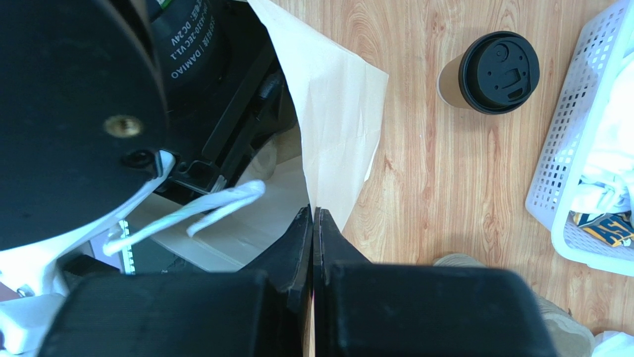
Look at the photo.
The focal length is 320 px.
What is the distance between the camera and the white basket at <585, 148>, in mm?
361 millimetres.
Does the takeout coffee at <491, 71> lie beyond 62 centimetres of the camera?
No.
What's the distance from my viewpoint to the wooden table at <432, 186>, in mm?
462 millimetres.
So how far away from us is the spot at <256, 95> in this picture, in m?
0.147 metres.
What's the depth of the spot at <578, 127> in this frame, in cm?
38.6 centimetres.
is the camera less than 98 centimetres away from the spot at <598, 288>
Yes.
